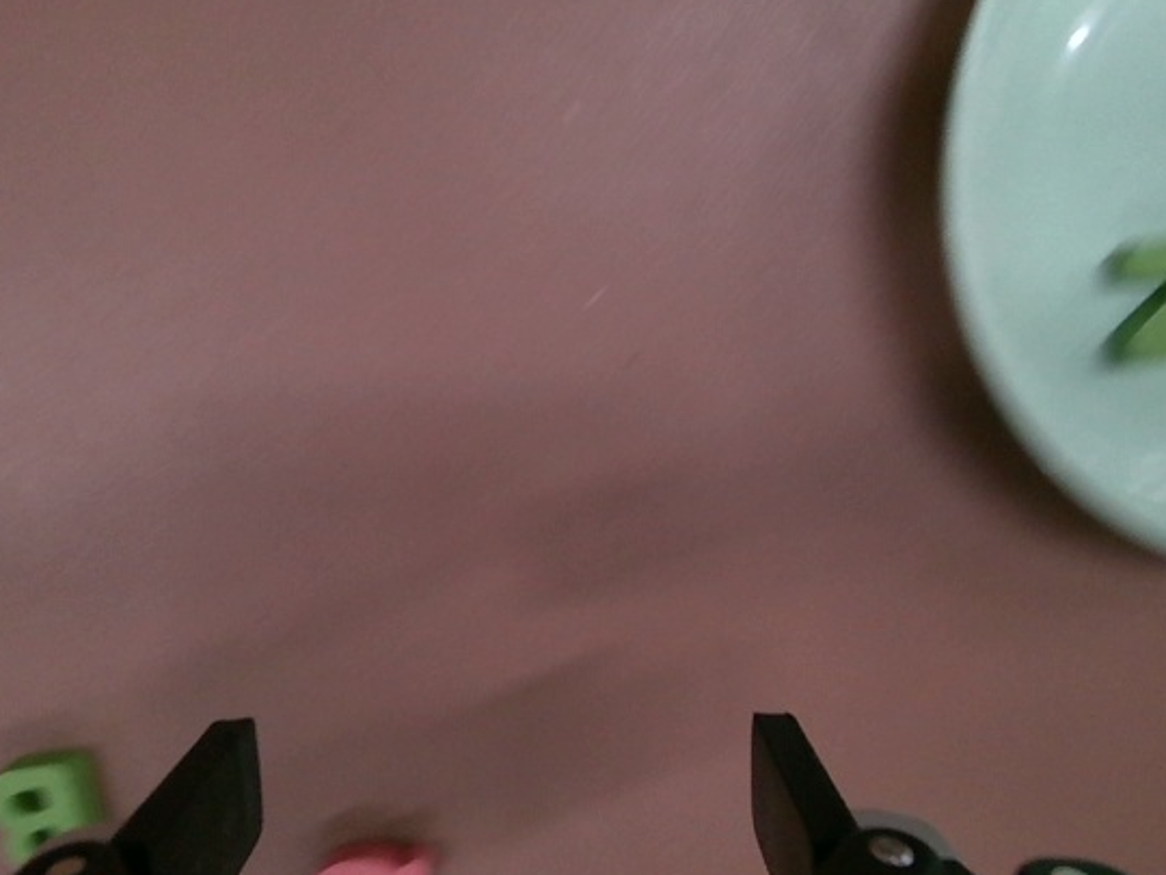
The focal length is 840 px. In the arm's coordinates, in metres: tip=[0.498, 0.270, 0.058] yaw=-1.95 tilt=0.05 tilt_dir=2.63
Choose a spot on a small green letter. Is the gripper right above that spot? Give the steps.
Small green letter: at (44, 796)
Where the gripper would land: (518, 610)
Offset right in the picture ≈ -0.130 m
Offset up in the picture ≈ -0.049 m
Picture right, in the arm's axes = (cos(yaw), sin(yaw)) = (cos(-1.95), sin(-1.95)) = (-0.370, -0.929)
Picture up, in the arm's axes = (-sin(yaw), cos(yaw)) = (0.929, -0.370)
Move = offset right * picture right + offset up * picture up = -0.130 * (-0.370, -0.929) + (-0.049) * (0.929, -0.370) = (0.003, 0.139) m
Target = tip + move = (0.498, 0.270) + (0.003, 0.139) = (0.501, 0.409) m
Length of the move = sqrt(0.003^2 + 0.139^2) = 0.139 m
Lined up (within 0.02 m)? 0.139 >= 0.02, so no
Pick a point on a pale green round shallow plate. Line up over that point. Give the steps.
Pale green round shallow plate: at (1100, 93)
Where the gripper would land: (518, 610)
Offset right in the picture ≈ 0.145 m
Offset up in the picture ≈ 0.131 m
Picture right, in the arm's axes = (cos(yaw), sin(yaw)) = (cos(-1.95), sin(-1.95)) = (-0.370, -0.929)
Picture up, in the arm's axes = (-sin(yaw), cos(yaw)) = (0.929, -0.370)
Move = offset right * picture right + offset up * picture up = 0.145 * (-0.370, -0.929) + 0.131 * (0.929, -0.370) = (0.068, -0.183) m
Target = tip + move = (0.498, 0.270) + (0.068, -0.183) = (0.566, 0.087) m
Length of the move = sqrt(0.068^2 + (-0.183)^2) = 0.195 m
Lined up already (within 0.02 m)? 0.195 >= 0.02, so no
